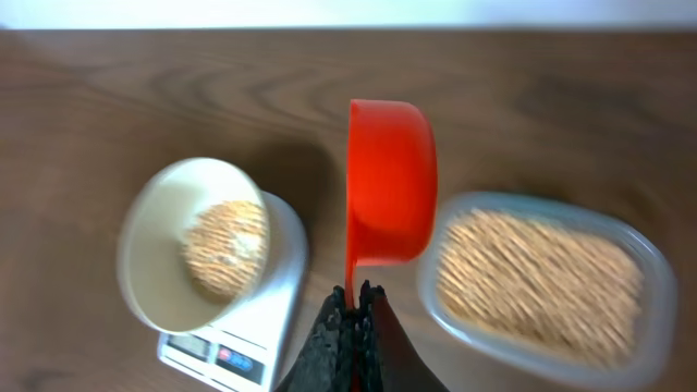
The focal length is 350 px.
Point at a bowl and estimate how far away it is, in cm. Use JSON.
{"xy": [637, 371], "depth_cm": 23.2}
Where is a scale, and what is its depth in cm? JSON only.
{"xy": [225, 354], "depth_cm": 38.6}
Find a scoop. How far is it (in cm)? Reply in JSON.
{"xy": [390, 157], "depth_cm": 9.8}
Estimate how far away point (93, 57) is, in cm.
63.8
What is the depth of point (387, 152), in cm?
9.8
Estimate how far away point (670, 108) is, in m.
0.33
